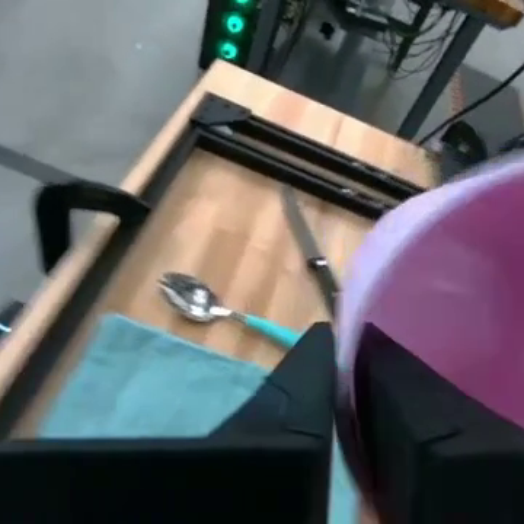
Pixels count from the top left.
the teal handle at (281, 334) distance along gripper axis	29 centimetres.
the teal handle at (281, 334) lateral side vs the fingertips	Left.
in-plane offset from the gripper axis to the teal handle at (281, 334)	Left 3 centimetres, then down 15 centimetres.
